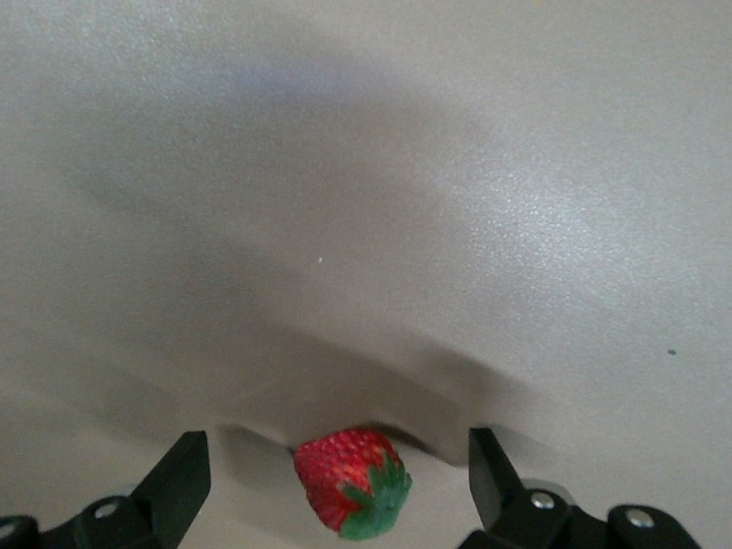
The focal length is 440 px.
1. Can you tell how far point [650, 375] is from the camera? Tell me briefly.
Estimated at 141 millimetres.
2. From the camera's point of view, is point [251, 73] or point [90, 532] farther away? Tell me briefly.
My answer is point [251, 73].
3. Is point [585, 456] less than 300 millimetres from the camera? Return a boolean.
true
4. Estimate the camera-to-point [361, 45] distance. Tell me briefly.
Somewhere near 122 millimetres.
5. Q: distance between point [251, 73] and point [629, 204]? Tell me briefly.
My estimate is 116 millimetres.
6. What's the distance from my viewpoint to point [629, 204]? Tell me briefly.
Roughly 129 millimetres from the viewpoint.
